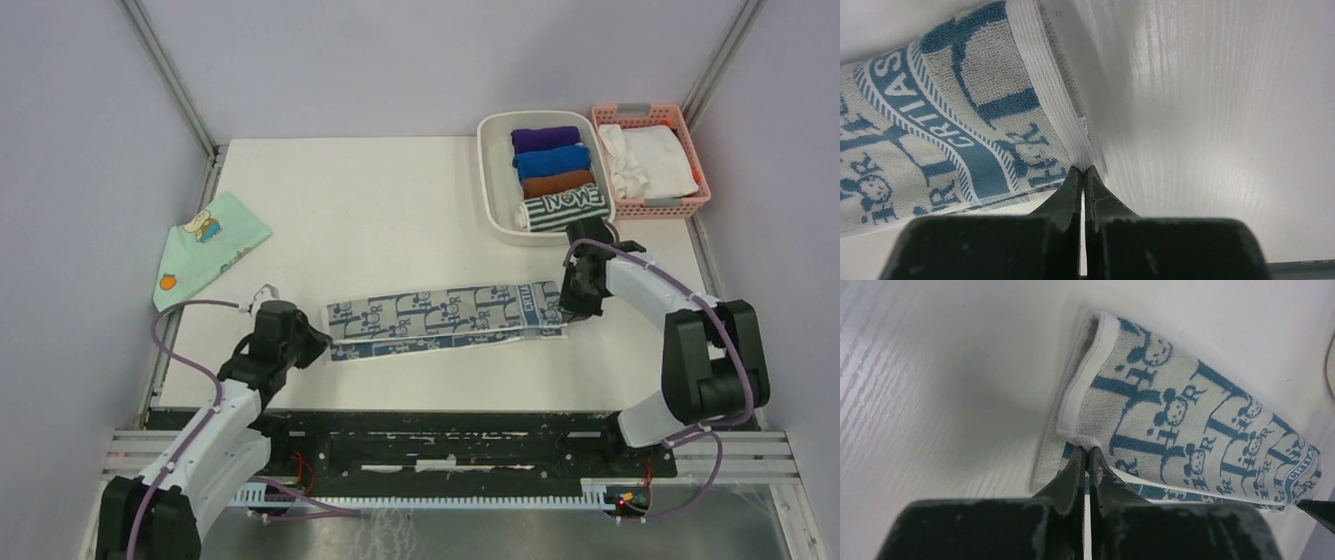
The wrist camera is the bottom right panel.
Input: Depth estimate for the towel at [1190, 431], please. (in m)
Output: 0.230 m, roughly.
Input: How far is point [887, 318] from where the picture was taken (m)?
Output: Looks like 0.105 m.
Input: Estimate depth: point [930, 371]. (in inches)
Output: It's 4.6 in away.
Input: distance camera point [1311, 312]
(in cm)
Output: About 31.4 cm.
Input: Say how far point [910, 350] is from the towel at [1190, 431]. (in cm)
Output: About 21.2 cm, straight-line.
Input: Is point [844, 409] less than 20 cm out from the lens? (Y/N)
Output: Y
